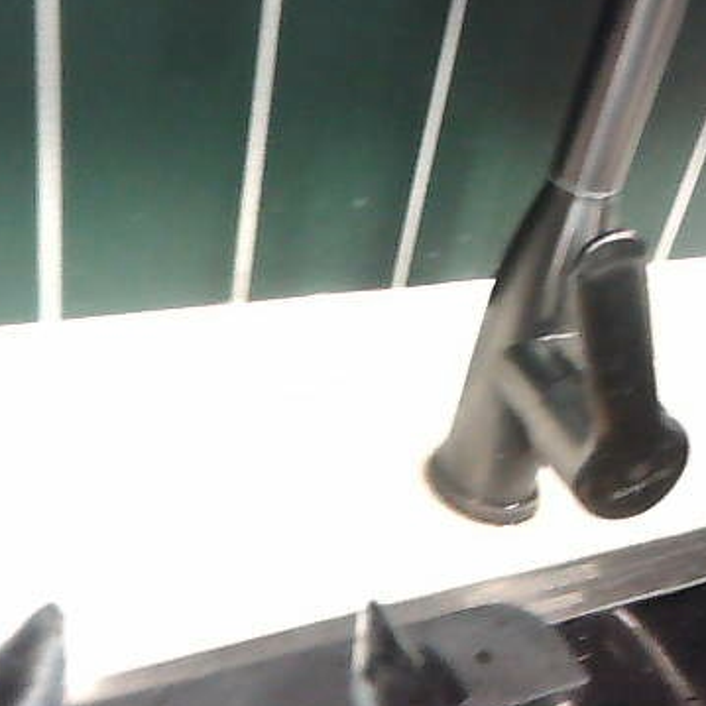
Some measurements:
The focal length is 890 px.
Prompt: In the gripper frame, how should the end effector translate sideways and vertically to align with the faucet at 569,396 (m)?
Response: 0.099 right; 0.103 down

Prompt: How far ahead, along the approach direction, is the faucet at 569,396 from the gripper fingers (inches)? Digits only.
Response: 7.2

